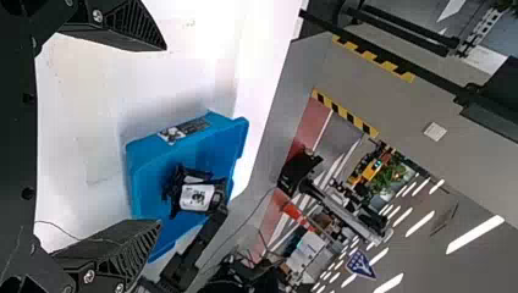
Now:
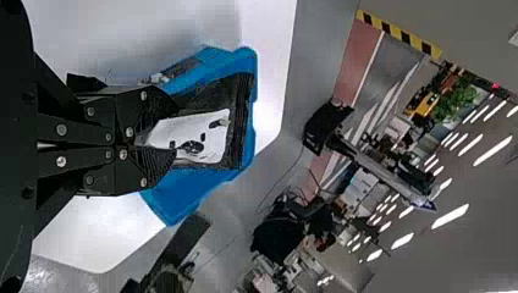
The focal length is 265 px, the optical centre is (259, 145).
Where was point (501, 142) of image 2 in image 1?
[426, 216]
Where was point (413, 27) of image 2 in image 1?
[356, 111]
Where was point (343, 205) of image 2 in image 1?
[288, 271]
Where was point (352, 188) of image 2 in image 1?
[298, 253]
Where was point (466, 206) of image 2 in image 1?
[400, 276]
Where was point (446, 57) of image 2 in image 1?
[381, 138]
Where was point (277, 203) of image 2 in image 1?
[223, 264]
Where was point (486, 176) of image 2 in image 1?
[416, 246]
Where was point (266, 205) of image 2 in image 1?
[212, 265]
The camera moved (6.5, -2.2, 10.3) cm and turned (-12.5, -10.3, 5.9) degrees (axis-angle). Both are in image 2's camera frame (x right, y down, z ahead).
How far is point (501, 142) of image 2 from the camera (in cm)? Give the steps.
In image 1: (426, 216)
Lens distortion: small
Without the rotation = (426, 216) rotated by (12.5, 10.3, -5.9) degrees = (500, 140)
Disparity in y = 140 - 142 = -2 px, too small to triangulate
Depth: about 578.4 cm
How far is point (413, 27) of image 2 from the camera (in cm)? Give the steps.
In image 1: (356, 111)
Lens distortion: small
Without the rotation = (356, 111) rotated by (12.5, 10.3, -5.9) degrees = (415, 29)
Disparity in x = 415 - 413 = 2 px, too small to triangulate
Depth: about 210.7 cm
